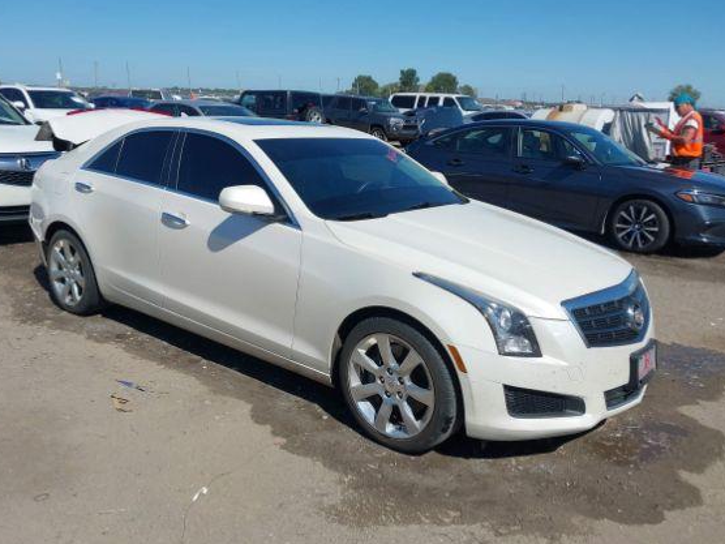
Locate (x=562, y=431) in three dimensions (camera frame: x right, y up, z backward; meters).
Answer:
(0.94, -0.75, -3.44)

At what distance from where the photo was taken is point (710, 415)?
169 inches

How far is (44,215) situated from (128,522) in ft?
10.4

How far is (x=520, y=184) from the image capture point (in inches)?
349

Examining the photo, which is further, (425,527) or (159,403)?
(159,403)

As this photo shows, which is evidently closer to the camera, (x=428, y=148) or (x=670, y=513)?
(x=670, y=513)

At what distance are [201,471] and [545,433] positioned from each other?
164cm

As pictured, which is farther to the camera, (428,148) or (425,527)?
(428,148)

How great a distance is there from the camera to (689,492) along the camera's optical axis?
3.45 meters

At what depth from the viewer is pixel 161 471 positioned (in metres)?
3.44

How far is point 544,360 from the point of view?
331 cm

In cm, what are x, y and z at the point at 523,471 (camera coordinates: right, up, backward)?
(79, -98, -357)

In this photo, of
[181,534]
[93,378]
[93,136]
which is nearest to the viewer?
[181,534]

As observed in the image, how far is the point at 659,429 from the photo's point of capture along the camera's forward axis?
4.06 metres

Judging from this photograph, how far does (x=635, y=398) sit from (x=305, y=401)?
1.81m

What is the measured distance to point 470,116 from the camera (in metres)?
25.1

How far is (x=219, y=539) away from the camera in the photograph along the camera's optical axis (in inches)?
117

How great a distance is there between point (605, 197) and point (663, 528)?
19.2ft

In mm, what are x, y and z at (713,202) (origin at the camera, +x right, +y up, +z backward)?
(3928, 773, -8123)

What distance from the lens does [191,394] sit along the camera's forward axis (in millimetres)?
4266

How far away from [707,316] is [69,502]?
5288 mm

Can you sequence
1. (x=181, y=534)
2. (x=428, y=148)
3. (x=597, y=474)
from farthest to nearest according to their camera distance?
(x=428, y=148), (x=597, y=474), (x=181, y=534)

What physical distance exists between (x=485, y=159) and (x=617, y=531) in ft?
21.7
